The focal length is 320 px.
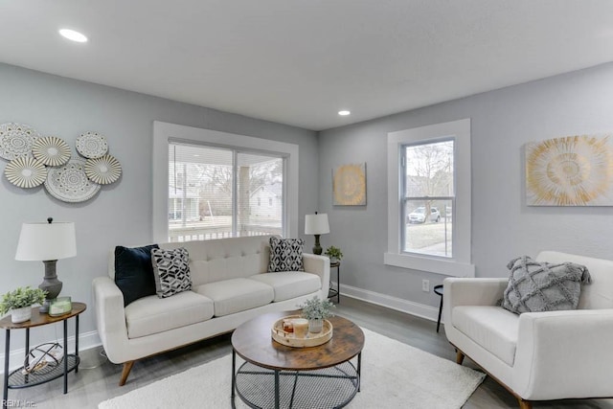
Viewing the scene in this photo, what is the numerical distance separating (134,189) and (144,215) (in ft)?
0.94

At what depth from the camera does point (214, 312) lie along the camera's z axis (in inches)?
109

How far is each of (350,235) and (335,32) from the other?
2.94m

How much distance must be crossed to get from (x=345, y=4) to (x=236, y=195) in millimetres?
2795

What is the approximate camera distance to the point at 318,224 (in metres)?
4.14

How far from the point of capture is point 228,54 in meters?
2.38

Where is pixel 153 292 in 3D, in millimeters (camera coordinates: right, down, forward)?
(-1343, 775, 2773)

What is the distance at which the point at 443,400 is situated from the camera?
6.86 feet

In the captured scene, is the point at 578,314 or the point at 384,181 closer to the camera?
the point at 578,314

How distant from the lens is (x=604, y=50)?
230 cm

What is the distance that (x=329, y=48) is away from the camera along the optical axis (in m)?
2.29

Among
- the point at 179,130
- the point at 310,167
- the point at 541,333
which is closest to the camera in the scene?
the point at 541,333

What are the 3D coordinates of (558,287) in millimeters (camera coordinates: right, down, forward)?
(1728, 571, 2160)

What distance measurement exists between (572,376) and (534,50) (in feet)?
7.11

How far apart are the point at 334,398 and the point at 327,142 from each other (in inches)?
140

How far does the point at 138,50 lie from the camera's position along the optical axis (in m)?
2.30

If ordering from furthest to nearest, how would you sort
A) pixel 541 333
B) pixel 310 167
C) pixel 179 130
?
pixel 310 167 → pixel 179 130 → pixel 541 333

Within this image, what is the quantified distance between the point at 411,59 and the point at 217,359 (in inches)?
115

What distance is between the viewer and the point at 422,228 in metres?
3.80

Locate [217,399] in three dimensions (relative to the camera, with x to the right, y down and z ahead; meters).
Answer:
(-0.59, 1.30, 2.10)

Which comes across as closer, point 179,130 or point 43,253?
point 43,253

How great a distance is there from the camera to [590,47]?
7.40 ft

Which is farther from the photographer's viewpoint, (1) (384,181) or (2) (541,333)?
(1) (384,181)
